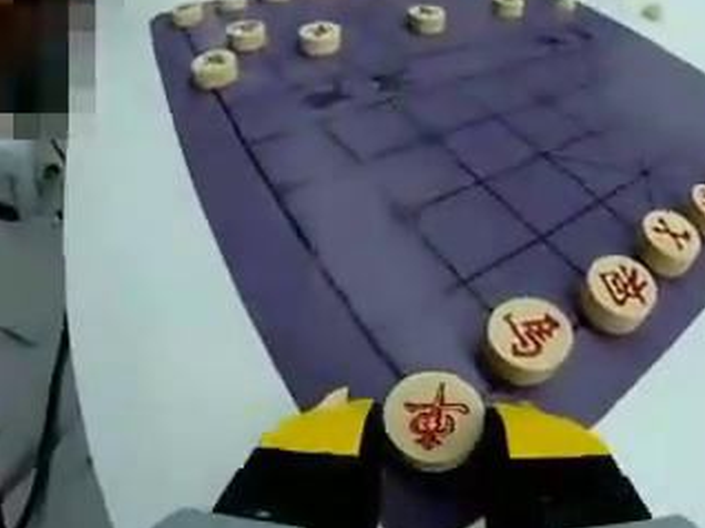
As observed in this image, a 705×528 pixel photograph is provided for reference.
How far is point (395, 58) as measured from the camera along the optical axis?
0.868 ft

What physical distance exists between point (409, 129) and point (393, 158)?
0.024 metres

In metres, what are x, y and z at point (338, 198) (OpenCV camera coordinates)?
(-0.006, -0.026, 0.189)

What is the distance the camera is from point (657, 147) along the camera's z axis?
0.207m

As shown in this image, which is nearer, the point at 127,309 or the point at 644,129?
the point at 127,309

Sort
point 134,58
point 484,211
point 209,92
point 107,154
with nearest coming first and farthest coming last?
point 484,211 < point 107,154 < point 209,92 < point 134,58

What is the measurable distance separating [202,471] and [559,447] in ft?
0.313

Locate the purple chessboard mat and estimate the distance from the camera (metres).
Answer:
[444, 174], 0.197 metres

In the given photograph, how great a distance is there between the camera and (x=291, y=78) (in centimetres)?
25.1

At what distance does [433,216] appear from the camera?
0.182 metres

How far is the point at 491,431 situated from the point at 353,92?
0.629 ft

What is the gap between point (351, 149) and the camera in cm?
20.9

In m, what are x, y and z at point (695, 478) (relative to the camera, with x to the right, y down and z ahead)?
(0.102, 0.074, 0.107)

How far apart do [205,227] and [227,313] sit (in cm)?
4.3

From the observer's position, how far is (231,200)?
0.189 m

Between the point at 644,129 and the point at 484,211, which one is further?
the point at 644,129

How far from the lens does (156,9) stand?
13.41 inches

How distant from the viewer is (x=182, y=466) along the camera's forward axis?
12.3 centimetres
